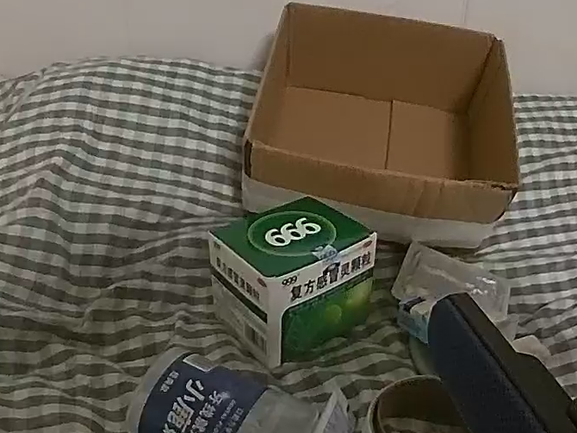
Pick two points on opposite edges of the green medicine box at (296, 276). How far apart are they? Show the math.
Actual size ≈ 10.2 cm
Edge pixels: (274, 209), (320, 346)
Apparent size = √((320 - 274)² + (346 - 209)²) = 145 px
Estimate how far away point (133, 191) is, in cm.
46.2
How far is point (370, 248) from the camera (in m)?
0.340
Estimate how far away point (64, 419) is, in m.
0.263
